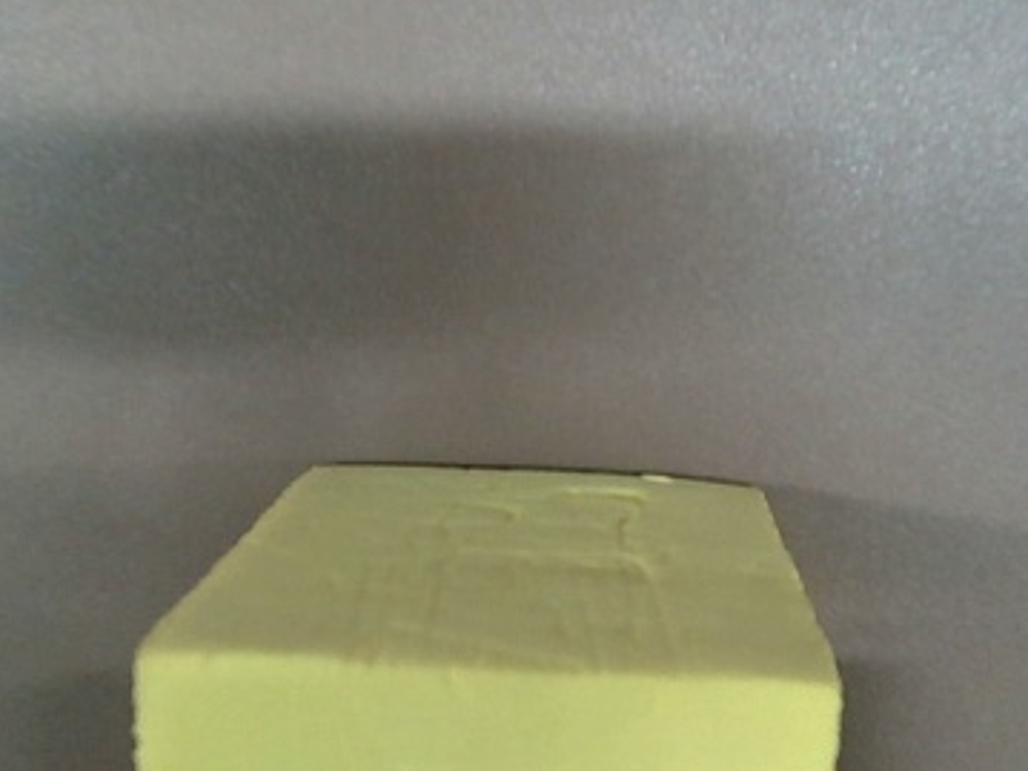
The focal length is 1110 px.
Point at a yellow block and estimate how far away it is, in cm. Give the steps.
Pixel: (542, 686)
Endpoints: (135, 696), (837, 688)
Size in pixels = √((837 - 135)² + (696 - 688)²) = 702 px
Real size ≈ 6.1 cm
Distance = focal length · real size / size in pixels = 1110 · 6.1 / 702 = 9.6 cm
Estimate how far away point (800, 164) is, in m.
0.14
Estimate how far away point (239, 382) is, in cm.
15.2
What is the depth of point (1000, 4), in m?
0.14
